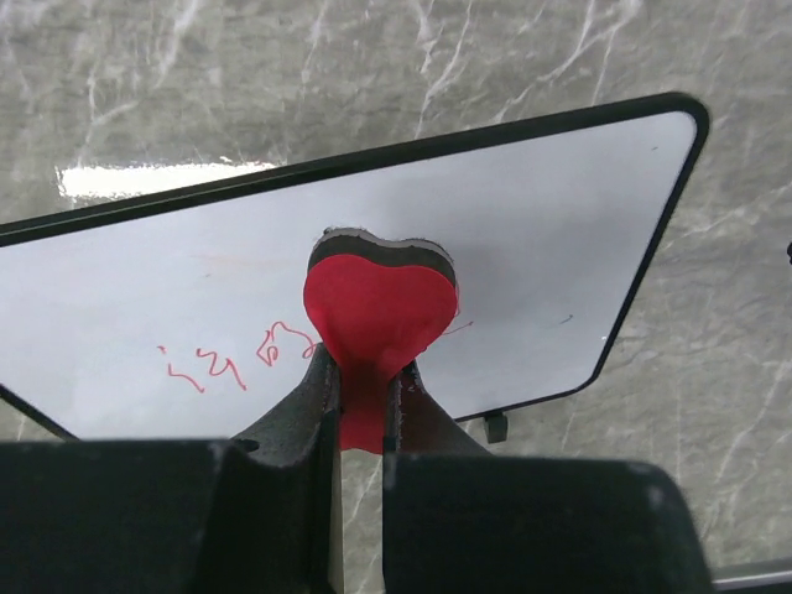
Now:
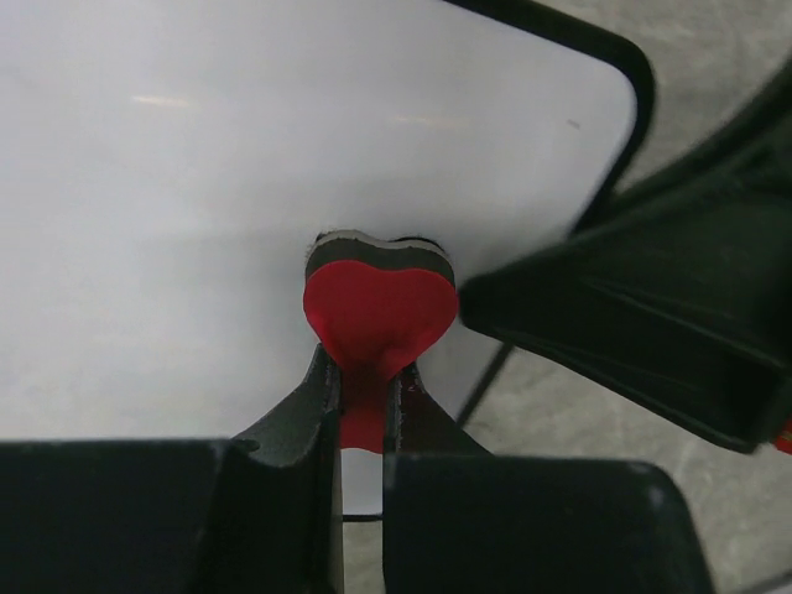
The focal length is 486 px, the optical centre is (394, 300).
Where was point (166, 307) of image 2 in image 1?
hidden
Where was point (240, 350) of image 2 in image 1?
hidden
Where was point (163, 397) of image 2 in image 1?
hidden
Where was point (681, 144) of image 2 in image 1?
[763, 186]
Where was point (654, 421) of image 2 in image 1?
[710, 411]
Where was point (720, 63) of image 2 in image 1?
out of view
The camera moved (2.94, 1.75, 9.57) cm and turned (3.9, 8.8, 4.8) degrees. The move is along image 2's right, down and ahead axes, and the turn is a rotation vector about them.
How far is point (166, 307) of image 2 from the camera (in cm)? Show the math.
In image 1: hidden, so can't triangulate
Depth ≈ 13.5 cm
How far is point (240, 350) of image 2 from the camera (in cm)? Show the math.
In image 1: hidden, so can't triangulate
Depth ≈ 14.5 cm
